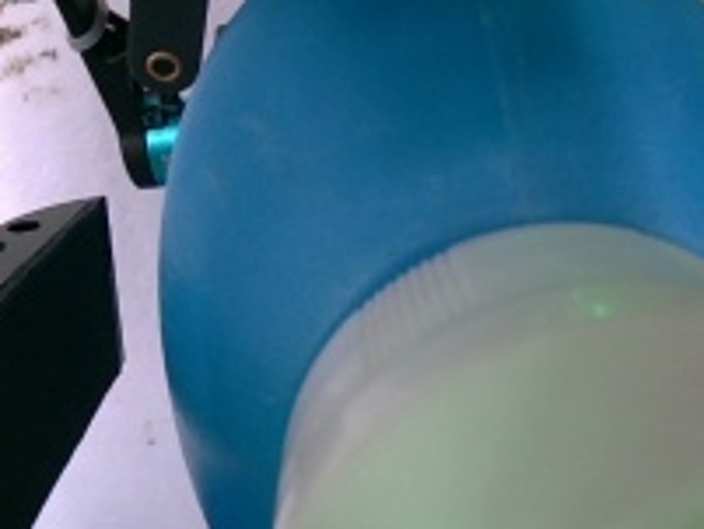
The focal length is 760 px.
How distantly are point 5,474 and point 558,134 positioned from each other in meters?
0.066

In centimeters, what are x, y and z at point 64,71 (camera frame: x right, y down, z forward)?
(-9.7, -6.6, 25.5)

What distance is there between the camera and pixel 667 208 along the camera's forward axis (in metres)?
0.062

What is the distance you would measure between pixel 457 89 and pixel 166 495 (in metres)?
0.279

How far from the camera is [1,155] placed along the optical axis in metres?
0.264

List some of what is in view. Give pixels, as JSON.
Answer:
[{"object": "bottle", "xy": [460, 236]}]

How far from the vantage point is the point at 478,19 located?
2.65 inches

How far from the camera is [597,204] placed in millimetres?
60

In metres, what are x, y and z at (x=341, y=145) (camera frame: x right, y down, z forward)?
(-0.001, -0.010, 0.065)

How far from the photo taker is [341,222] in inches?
2.45

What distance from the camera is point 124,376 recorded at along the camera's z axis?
11.43 inches

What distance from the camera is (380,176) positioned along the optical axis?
0.062 m

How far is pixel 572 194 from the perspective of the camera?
6.0cm
